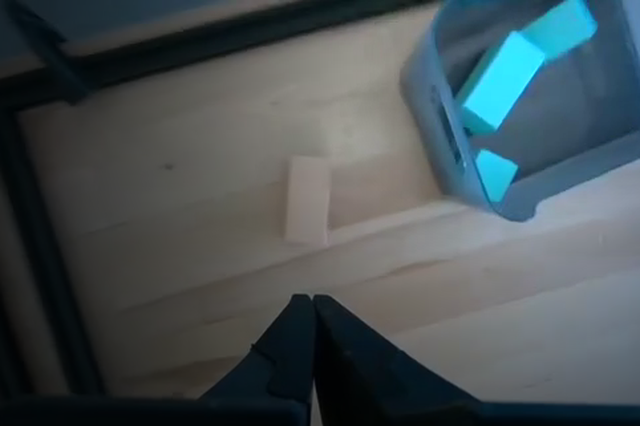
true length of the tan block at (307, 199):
3 inches.
